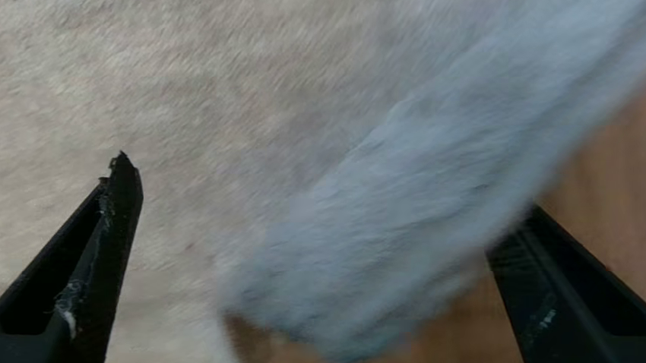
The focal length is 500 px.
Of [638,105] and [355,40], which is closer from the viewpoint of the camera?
[355,40]

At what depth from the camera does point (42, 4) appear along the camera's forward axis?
276mm

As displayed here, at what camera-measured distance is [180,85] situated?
304mm

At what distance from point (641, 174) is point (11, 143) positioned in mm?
429

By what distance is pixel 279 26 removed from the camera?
29.2 centimetres

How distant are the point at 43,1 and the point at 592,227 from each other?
0.397 meters

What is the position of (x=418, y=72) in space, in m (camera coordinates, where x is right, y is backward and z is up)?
(0.056, -0.310, 0.065)

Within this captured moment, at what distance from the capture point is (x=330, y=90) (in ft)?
1.022

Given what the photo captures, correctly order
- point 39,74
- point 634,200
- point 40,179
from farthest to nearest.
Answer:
1. point 634,200
2. point 40,179
3. point 39,74

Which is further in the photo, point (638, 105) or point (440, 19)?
point (638, 105)

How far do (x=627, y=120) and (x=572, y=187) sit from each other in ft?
0.174

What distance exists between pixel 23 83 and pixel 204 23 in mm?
123

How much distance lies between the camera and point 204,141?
322 mm

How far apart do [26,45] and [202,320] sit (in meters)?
0.240

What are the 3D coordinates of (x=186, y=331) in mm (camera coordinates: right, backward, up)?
(-114, -399, -126)

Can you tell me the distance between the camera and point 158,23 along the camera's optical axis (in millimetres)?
286

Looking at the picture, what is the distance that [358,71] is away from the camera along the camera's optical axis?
0.307 m

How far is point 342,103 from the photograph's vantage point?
1.037ft

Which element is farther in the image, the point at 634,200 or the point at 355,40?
the point at 634,200

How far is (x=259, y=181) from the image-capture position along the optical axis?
33.8 centimetres

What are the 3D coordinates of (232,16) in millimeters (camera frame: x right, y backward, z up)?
(-53, -287, 96)

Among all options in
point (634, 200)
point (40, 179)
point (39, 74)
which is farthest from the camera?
point (634, 200)

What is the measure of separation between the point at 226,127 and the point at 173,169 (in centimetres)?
4.8
